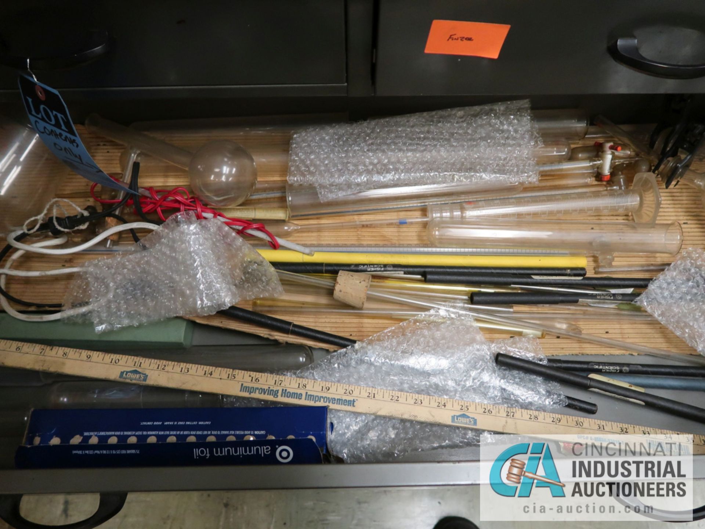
> How far are the black rod at (419, 269) and the glass test tube at (558, 236) from each other in cm? A rough figure will do. Reply in plain English.
The actual distance between the black rod at (419, 269) and the glass test tube at (558, 236) is close to 18 cm.
> Judging from the image, how far is the glass graduated cylinder at (564, 204) from the aluminum foil box at (173, 438) in cm? A rough figure will do. Reply in plain English.
The real-world distance between the glass graduated cylinder at (564, 204) and the aluminum foil box at (173, 438) is approximately 52 cm.
> Estimate depth: the yellow rod at (429, 258). Measure in cm. A rough figure will do. Reply in plain English.
From the viewpoint of this photo, the yellow rod at (429, 258) is 62 cm away.
> I need to know if the glass graduated cylinder at (564, 204) is closer than 40 cm to the camera. Return a boolean.
False
> Give me the depth of the aluminum foil box at (173, 438). Measure in cm. A rough figure will do. Reply in plain English.
The aluminum foil box at (173, 438) sits 54 cm from the camera.
